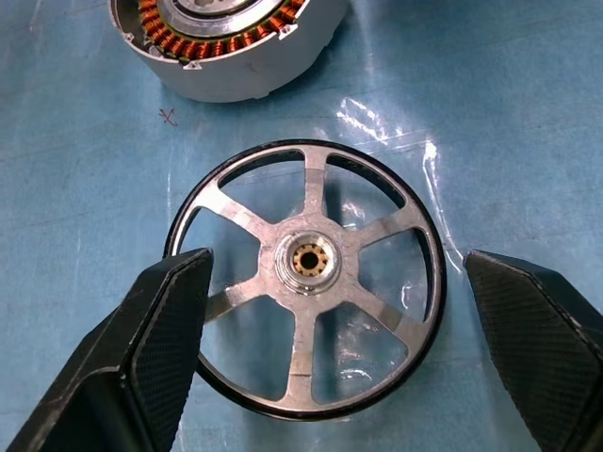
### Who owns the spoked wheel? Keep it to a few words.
Can't tell from the photo

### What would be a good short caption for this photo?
Gripper over motor parts

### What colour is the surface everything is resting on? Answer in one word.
Blue

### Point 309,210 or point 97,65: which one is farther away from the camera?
point 97,65

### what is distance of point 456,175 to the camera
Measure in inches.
~5.1 inches

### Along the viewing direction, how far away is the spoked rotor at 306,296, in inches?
~4.0 inches

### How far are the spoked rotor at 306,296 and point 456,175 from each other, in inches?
~2.8 inches

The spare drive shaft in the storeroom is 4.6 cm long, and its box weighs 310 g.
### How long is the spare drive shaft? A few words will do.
4.6 cm

